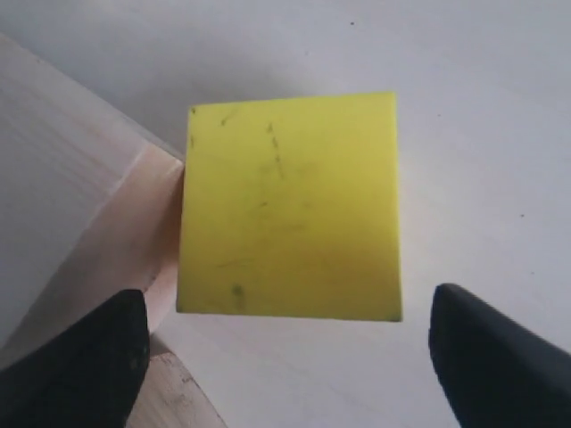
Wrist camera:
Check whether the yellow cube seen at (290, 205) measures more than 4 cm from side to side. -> Yep
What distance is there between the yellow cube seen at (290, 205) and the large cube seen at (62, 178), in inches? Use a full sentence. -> The segment joining the yellow cube seen at (290, 205) and the large cube seen at (62, 178) has a length of 2.3 in.
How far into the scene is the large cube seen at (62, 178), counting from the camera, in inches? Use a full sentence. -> Looking through the camera, the large cube seen at (62, 178) is about 4.5 in away.
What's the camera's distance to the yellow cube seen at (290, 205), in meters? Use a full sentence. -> In this image, the depth of the yellow cube seen at (290, 205) is roughly 0.117 m.
